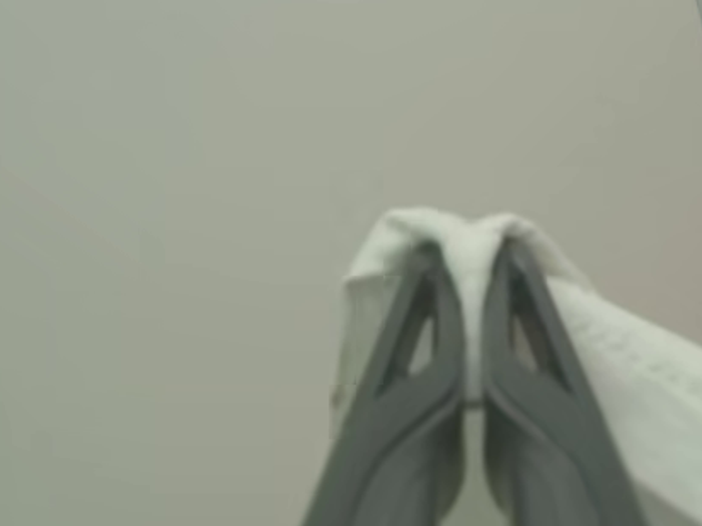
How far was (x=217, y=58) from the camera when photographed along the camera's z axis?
0.391m

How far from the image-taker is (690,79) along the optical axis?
38.0 centimetres

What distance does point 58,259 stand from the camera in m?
0.395

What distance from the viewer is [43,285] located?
15.55 inches

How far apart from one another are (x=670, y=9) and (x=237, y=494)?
1.003 feet

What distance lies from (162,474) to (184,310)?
0.239 feet

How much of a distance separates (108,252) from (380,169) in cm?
12.6

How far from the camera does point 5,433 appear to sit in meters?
0.396

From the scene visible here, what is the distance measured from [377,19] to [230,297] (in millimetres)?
144

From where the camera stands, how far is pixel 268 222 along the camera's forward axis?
389 mm

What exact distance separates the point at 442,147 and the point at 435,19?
0.201ft

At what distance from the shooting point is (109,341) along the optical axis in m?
0.394

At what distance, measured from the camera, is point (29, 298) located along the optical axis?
1.297 feet

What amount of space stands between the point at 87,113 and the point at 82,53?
2.7cm

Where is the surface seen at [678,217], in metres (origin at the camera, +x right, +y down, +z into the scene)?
(0.155, -0.021, 0.379)

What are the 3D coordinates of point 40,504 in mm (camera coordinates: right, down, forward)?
(-134, 106, 396)

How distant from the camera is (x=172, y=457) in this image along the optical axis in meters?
0.393

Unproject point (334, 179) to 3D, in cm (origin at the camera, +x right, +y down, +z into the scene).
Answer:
(-0.7, -3.8, 38.8)
